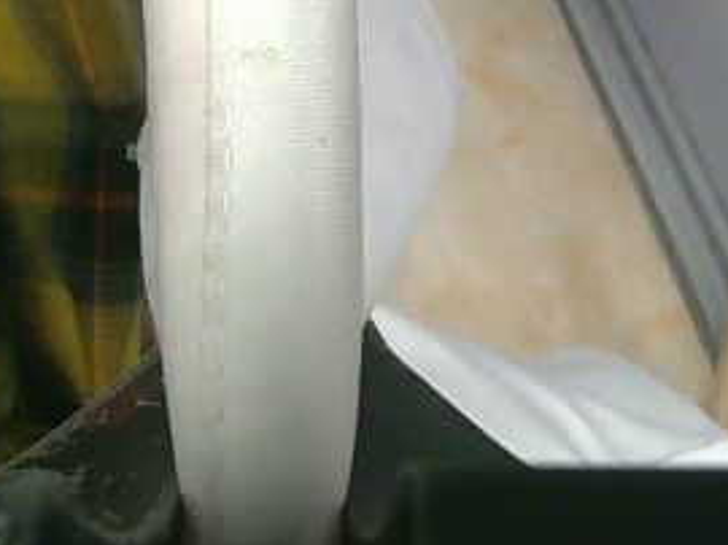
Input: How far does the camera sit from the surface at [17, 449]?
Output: That's 16 inches.
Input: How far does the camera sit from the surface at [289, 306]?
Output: That's 3 inches.
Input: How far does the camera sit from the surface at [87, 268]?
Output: That's 16 inches.
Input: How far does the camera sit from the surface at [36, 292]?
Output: That's 16 inches.
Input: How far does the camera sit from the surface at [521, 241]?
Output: That's 23 inches.
